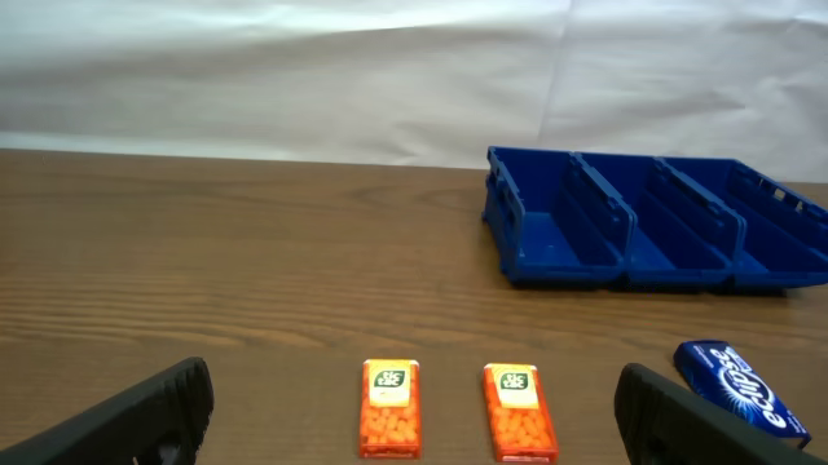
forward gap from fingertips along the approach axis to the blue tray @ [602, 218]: 29 cm.
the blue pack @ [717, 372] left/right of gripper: Right.
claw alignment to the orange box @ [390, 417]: Left 2 cm and down 14 cm.
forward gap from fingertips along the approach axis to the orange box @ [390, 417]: 11 cm.
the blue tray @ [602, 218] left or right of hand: Right.
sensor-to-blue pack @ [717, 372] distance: 28 cm.
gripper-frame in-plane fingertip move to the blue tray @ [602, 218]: Right 16 cm and down 9 cm.
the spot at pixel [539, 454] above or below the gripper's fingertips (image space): Below.
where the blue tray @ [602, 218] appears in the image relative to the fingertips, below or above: Above.
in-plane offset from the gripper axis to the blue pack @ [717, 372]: Right 20 cm and down 14 cm.
